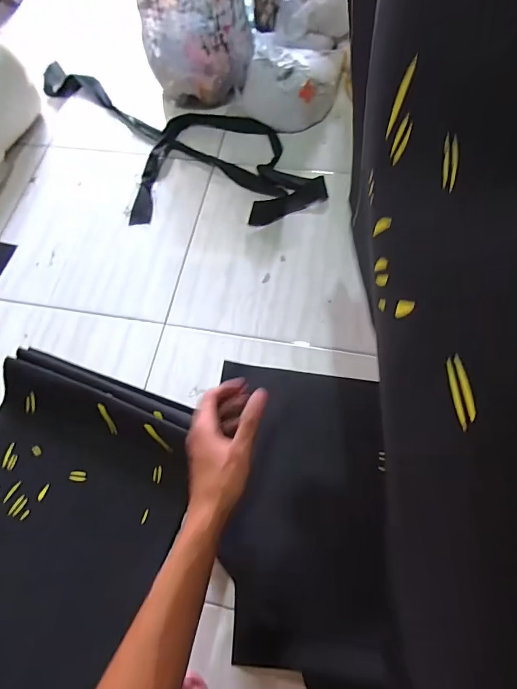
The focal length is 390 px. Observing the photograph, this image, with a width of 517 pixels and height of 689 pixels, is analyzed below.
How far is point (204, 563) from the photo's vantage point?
382 millimetres

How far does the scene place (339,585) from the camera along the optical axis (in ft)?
1.775

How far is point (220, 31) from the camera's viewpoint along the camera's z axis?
2.441 feet

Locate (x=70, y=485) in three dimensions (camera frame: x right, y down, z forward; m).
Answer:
(-0.280, 0.211, 0.589)

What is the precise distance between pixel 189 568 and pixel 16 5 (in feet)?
4.579

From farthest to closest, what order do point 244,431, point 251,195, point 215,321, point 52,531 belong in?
point 251,195 → point 215,321 → point 52,531 → point 244,431

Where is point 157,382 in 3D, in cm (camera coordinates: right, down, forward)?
(-16.5, 6.3, 64.7)

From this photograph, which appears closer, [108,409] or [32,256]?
[108,409]

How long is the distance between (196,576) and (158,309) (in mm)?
451

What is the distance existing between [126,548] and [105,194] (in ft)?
2.142

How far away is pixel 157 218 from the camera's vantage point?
0.777m

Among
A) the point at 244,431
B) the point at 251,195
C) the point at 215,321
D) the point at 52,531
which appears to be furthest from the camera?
the point at 251,195

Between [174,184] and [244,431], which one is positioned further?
[174,184]

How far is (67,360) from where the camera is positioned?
660 mm

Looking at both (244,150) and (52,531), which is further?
(244,150)

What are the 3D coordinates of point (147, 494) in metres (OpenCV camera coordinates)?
(-0.163, 0.219, 0.578)

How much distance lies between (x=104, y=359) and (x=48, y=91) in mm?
677

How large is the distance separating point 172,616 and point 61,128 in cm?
93.9

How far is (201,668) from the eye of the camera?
0.504 metres

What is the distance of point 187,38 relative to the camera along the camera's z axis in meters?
0.743

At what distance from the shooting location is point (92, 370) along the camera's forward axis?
0.655 meters

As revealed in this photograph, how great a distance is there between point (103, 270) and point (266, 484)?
48.7 centimetres

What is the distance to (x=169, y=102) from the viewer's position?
0.912 m
